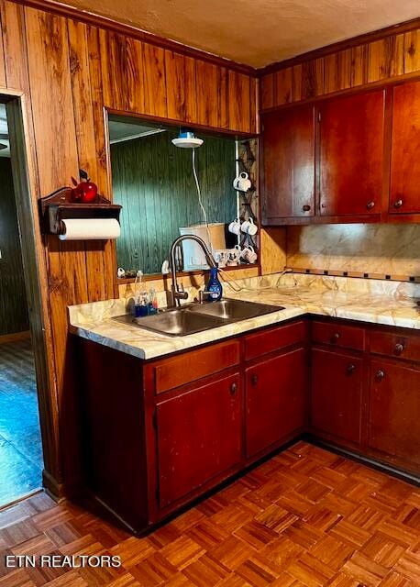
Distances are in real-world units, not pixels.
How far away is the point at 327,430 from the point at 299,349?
1.64ft

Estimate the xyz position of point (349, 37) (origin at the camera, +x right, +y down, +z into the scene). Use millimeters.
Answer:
(762, -1397, 2426)

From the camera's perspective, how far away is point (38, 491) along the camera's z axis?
7.57 ft

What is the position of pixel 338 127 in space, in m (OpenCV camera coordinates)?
(0.74, -0.96, 2.57)

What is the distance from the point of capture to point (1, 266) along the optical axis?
5320 millimetres

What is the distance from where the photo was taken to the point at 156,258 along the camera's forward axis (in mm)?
2842

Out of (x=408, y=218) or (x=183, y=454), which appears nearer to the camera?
(x=183, y=454)

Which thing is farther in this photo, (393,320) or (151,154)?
(151,154)

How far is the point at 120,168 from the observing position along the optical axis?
8.50 feet

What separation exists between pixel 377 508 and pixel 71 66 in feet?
8.18

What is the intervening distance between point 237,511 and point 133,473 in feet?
1.77

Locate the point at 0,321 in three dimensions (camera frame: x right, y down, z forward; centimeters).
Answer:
(-250, 33, 532)

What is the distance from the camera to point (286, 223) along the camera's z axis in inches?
115

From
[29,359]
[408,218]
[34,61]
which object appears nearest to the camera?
[34,61]

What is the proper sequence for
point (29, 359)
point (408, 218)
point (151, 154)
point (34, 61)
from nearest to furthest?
point (34, 61), point (408, 218), point (151, 154), point (29, 359)

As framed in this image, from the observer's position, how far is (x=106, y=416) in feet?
6.75

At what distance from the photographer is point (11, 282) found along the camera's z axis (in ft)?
17.7

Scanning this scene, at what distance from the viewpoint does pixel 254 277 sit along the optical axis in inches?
122

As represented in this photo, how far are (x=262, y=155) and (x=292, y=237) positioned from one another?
2.08ft

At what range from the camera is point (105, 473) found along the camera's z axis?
214 cm

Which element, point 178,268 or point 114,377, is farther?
point 178,268

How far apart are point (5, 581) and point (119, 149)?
212 cm

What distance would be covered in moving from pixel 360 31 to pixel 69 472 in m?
2.75
